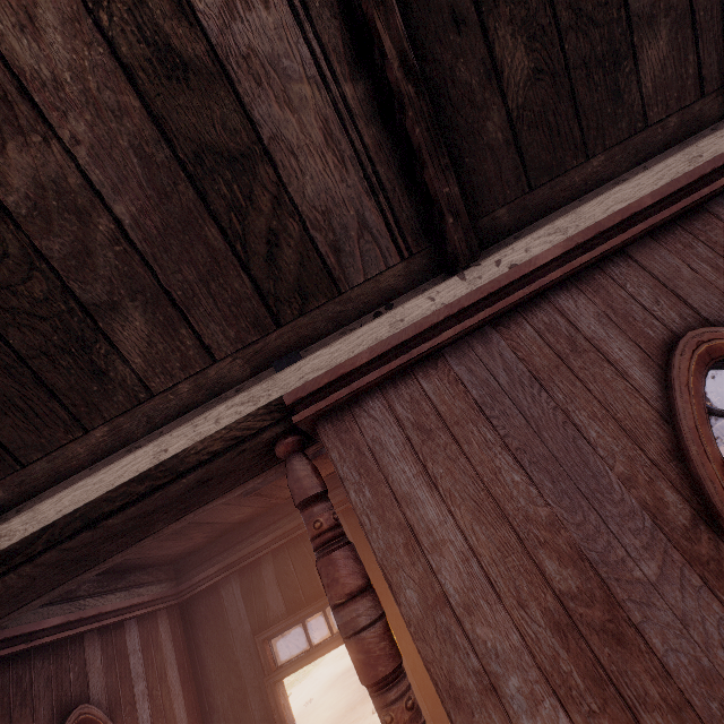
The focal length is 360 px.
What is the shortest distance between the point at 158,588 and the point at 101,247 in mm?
5429

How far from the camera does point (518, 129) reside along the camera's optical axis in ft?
8.07

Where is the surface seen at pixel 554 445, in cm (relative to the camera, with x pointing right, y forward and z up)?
(105, 196, -45)

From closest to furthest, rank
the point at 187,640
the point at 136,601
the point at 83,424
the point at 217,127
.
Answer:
the point at 217,127
the point at 83,424
the point at 136,601
the point at 187,640

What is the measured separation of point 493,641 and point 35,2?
3.85 meters

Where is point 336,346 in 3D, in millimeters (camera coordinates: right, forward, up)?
(-166, 2357, 99)

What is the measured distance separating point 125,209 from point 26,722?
4707 millimetres

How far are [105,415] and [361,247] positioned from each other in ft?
6.84

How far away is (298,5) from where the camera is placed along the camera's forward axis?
204 centimetres

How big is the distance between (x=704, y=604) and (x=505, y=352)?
1.43 metres

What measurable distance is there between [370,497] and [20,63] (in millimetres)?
2950

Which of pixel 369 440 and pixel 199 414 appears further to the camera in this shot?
pixel 199 414

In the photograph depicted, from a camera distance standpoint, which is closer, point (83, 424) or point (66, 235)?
point (66, 235)

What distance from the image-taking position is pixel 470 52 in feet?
7.46

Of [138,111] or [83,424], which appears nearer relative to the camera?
[138,111]

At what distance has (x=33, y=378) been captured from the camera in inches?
91.0

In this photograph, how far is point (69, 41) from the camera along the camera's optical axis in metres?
1.90

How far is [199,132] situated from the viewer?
6.95ft

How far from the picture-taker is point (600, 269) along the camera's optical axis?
7.64 ft

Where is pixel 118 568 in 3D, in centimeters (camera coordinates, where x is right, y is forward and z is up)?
(-322, 478, -273)

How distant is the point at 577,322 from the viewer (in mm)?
2213

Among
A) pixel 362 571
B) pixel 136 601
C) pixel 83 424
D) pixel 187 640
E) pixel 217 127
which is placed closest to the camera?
pixel 362 571

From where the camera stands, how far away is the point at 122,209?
2.15 meters
